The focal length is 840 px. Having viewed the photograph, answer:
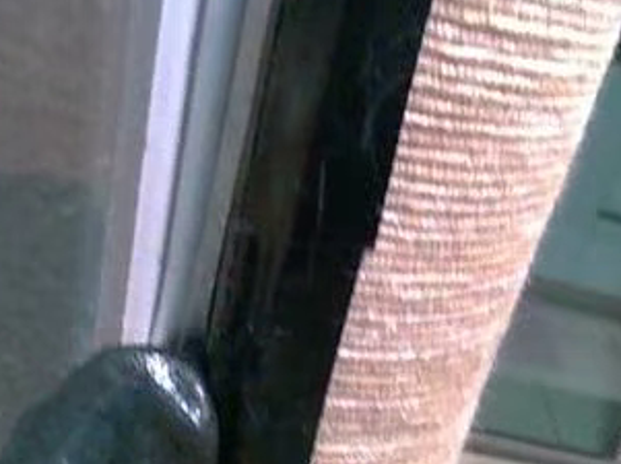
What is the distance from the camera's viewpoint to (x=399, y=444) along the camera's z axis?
10.6 cm

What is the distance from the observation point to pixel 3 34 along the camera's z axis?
8.9 centimetres

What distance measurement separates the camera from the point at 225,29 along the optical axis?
0.272ft

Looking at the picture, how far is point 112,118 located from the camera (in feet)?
0.298

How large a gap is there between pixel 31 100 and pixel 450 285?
0.160 ft

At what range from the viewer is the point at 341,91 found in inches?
3.08

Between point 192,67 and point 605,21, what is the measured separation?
4.3cm

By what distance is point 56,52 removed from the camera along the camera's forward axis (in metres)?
0.089

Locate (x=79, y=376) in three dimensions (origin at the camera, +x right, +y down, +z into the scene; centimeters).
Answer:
(-2.2, 1.4, 8.4)

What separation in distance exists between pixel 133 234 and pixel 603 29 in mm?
54

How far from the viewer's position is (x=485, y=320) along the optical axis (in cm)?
10.4

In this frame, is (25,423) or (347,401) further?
(347,401)

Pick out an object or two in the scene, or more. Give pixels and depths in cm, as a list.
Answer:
- hanging cloth (471,215): 9.2 cm

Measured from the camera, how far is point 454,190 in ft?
0.298

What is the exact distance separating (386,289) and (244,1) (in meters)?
0.033

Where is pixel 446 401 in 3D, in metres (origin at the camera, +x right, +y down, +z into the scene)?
(0.018, 0.022, 0.107)
